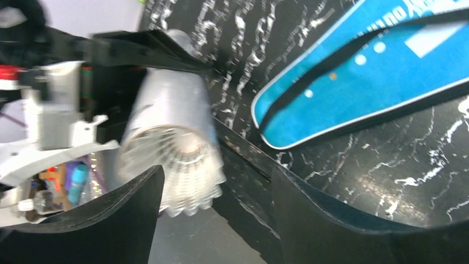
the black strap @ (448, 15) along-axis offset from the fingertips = 200 mm.
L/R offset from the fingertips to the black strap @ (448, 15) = 246 mm right.
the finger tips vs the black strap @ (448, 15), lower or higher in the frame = Lower.
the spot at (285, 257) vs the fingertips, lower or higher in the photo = Lower.
